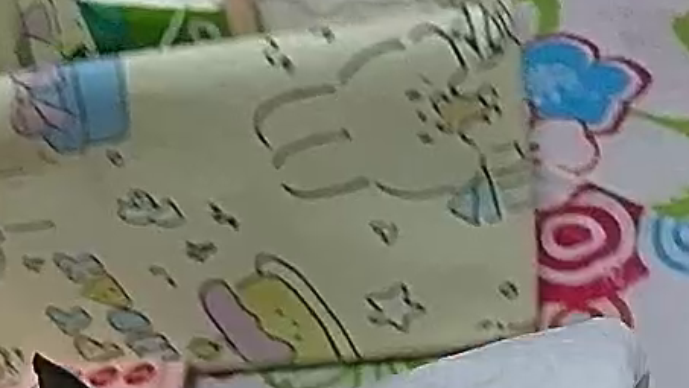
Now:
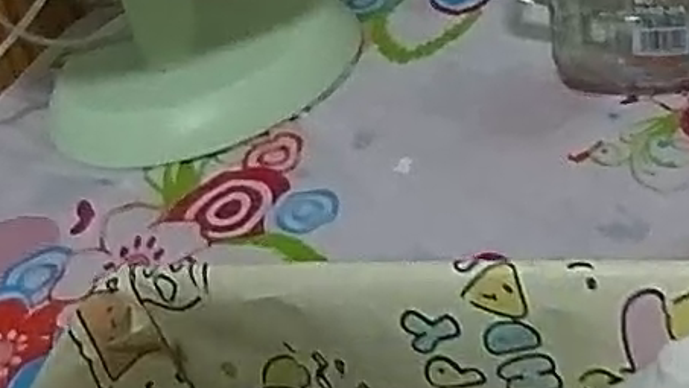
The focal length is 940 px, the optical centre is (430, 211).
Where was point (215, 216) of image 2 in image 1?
hidden
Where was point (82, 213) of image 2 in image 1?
out of view
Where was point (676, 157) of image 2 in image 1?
out of view
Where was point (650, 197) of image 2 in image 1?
out of view
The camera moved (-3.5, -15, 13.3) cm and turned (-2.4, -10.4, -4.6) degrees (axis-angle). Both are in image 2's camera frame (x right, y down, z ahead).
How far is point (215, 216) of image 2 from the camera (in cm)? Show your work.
In image 1: hidden, so can't triangulate
Depth ≈ 38.7 cm
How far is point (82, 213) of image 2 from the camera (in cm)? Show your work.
In image 1: out of view, so can't triangulate
Depth ≈ 40.4 cm
